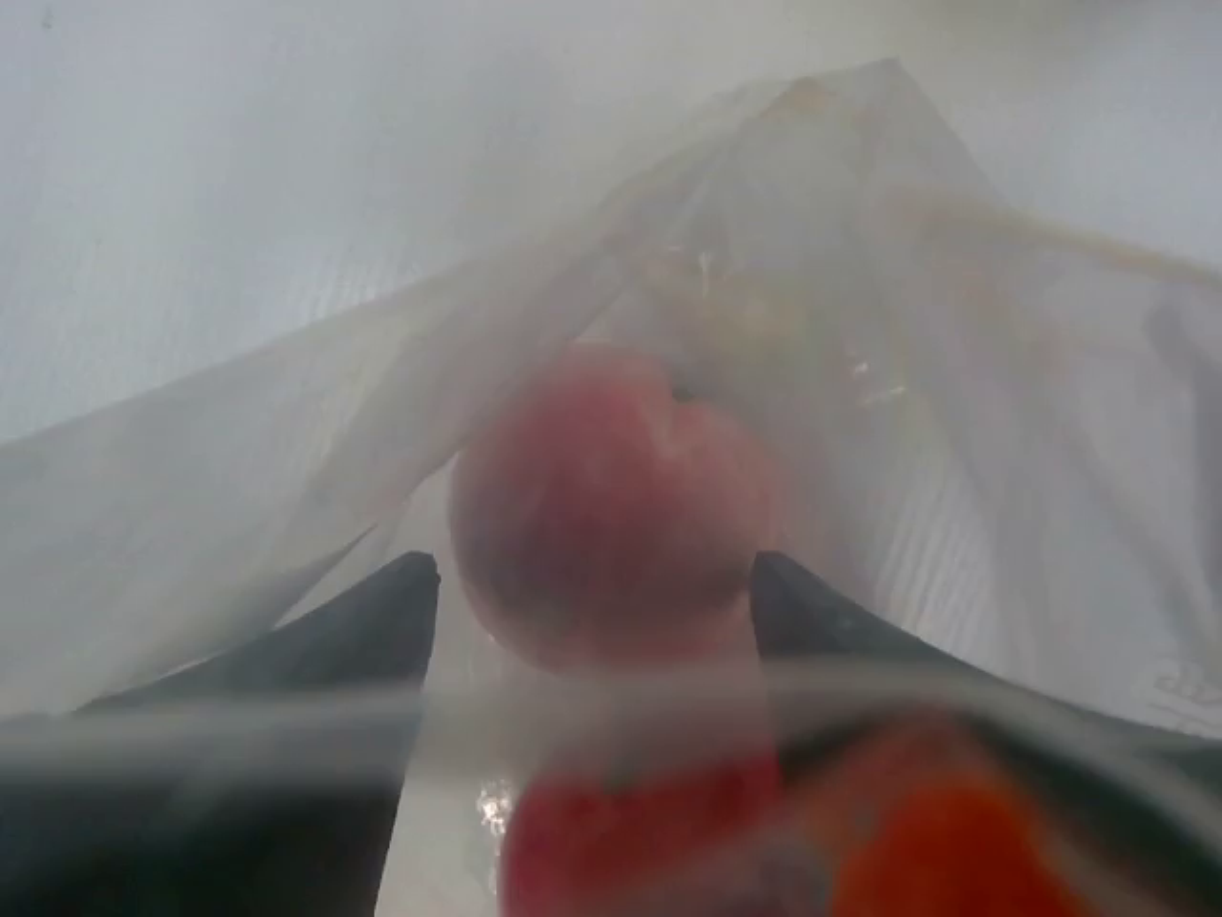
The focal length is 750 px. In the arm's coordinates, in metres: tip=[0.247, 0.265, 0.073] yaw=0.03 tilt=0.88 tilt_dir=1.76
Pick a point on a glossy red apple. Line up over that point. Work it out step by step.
Glossy red apple: pixel (676, 507)
Going straight down, the gripper lands at: (622, 544)
Offset right in the picture ≈ 0.013 m
Offset up in the picture ≈ 0.010 m
Picture right, in the arm's axes = (cos(yaw), sin(yaw)) = (cos(0.03), sin(0.03)) = (1.000, 0.030)
Picture up, in the arm's axes = (-sin(yaw), cos(yaw)) = (-0.030, 1.000)
Move = offset right × picture right + offset up × picture up = 0.013 × (1.000, 0.030) + 0.010 × (-0.030, 1.000) = (0.013, 0.010) m
New position = tip + move = (0.247, 0.265) + (0.013, 0.010) = (0.260, 0.275) m
Length of the move = √(0.013² + 0.010²) = 0.016 m
Lined up before the move (within 0.02 m)? 0.016 < 0.02, so yes
